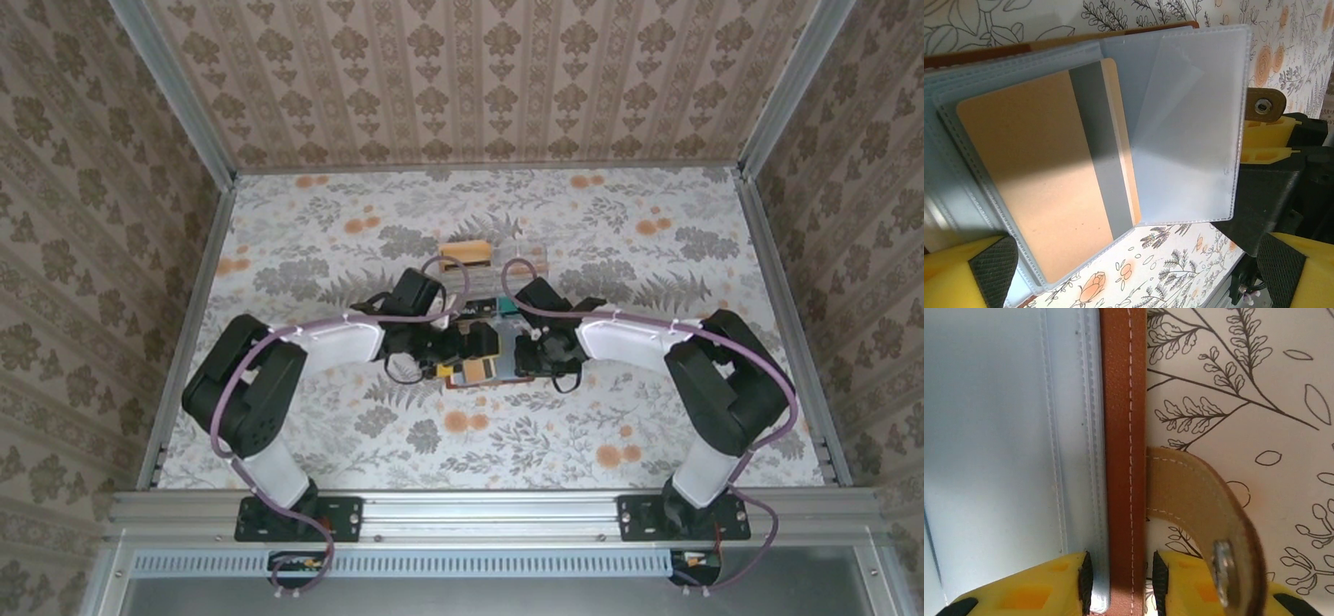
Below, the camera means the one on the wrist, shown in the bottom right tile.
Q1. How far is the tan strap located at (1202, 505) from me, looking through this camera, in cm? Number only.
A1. 7.5

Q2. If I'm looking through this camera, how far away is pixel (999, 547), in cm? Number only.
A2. 9.7

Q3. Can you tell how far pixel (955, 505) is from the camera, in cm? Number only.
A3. 9.4

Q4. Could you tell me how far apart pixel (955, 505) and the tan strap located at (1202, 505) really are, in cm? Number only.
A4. 7.9

